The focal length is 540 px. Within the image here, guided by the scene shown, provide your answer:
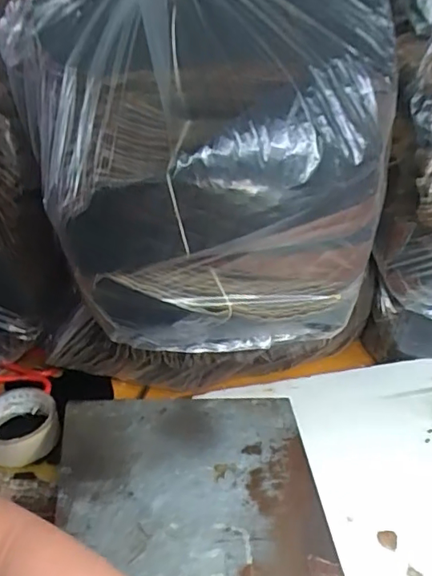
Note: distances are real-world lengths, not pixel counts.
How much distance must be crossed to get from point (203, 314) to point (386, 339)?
0.334m

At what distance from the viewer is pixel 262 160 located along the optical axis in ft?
1.431

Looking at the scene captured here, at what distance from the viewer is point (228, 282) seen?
0.508 m

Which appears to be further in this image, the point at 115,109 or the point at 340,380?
the point at 340,380

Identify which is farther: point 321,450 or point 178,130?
point 321,450

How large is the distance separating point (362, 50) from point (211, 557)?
45.7 cm

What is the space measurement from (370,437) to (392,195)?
273 mm

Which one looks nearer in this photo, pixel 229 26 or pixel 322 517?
pixel 229 26

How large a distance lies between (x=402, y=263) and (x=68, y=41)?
395 mm

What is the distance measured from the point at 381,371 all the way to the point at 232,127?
404mm

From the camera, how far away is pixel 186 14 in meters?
0.471

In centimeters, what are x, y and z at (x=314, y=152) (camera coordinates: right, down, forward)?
(8.1, -11.0, 44.5)

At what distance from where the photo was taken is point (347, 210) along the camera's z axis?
47.5cm

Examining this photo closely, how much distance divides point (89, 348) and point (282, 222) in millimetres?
317

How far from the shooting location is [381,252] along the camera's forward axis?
23.93 inches

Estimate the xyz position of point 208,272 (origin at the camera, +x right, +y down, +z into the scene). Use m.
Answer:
(-0.006, -0.013, 0.491)

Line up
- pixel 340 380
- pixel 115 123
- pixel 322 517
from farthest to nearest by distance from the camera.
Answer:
pixel 340 380
pixel 322 517
pixel 115 123

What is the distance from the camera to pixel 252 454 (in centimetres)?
56.2

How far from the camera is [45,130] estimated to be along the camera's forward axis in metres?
0.514

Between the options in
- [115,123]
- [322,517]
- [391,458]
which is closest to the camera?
[115,123]

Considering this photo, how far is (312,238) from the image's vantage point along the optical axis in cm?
47.7

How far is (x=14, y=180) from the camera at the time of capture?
64.8 cm

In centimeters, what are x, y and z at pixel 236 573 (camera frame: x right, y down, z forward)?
(1.8, 25.1, 46.2)
